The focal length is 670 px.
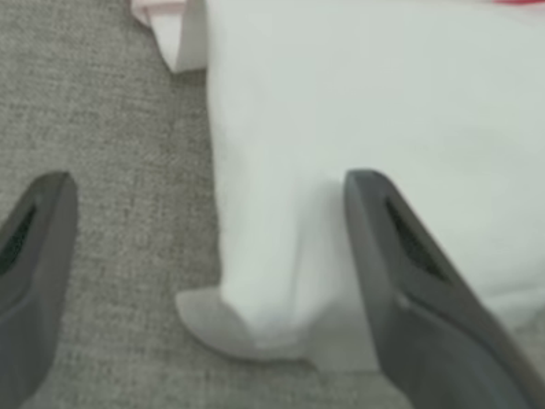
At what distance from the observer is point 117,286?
110 mm

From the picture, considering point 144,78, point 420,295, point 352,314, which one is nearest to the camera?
point 420,295

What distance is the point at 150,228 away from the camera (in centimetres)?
11.6

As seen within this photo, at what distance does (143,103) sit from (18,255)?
0.160 feet

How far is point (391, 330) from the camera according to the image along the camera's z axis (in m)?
0.084

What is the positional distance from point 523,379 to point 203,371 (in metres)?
0.052

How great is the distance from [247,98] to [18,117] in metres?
0.043

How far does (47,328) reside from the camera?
0.083 m

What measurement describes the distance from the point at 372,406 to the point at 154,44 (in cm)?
7.9

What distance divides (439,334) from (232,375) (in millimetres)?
42

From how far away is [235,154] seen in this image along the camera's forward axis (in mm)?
110

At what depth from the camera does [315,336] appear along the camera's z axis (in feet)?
0.345

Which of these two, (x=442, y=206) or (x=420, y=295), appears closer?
(x=420, y=295)

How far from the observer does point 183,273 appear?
11.4cm

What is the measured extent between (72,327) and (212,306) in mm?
23

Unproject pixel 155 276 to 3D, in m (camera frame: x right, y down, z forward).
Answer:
(-0.019, 0.012, 0.113)

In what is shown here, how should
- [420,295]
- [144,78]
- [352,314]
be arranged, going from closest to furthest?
[420,295] < [352,314] < [144,78]

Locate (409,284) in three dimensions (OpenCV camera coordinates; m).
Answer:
(0.016, 0.009, 0.082)

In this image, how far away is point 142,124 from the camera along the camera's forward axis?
4.93 inches

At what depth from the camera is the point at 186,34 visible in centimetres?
12.7

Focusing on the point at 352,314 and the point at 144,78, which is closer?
the point at 352,314

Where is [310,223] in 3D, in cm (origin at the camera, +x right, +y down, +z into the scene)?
(0.6, 0.3, 10.7)
